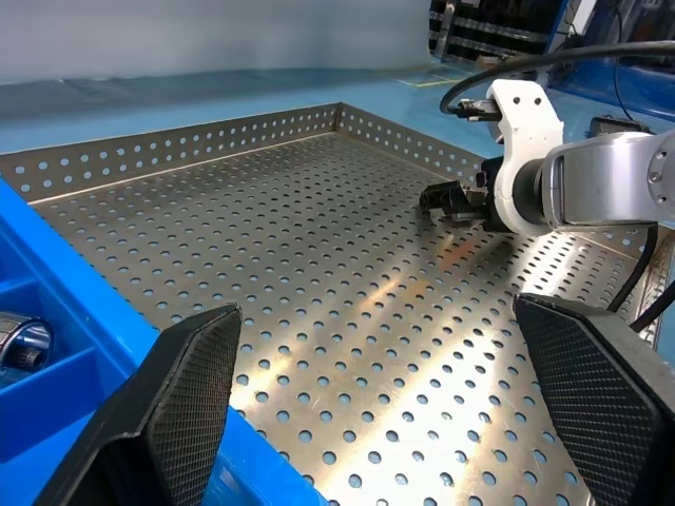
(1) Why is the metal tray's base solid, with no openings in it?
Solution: It isn't solid; it's full of holes.
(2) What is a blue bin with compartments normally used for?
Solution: Sorting and holding parts
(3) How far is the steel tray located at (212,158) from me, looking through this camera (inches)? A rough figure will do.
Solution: That's 17 inches.
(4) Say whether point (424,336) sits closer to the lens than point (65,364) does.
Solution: No.
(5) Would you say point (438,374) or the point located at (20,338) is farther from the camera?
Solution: The farther one is point (438,374).
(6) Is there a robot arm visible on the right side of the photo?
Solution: Yes, a white and silver robot arm is on the right.
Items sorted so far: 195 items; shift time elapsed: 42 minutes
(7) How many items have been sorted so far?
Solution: 195 items have been sorted so far.
